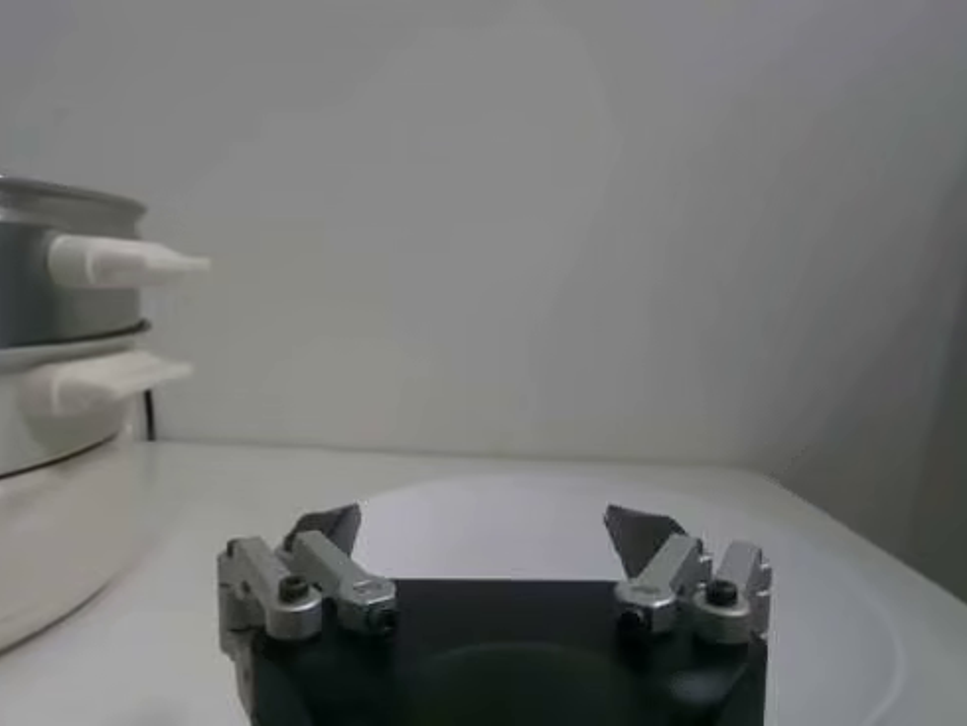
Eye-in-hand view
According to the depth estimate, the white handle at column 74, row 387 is 291mm from the camera.
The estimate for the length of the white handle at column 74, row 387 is 86mm.
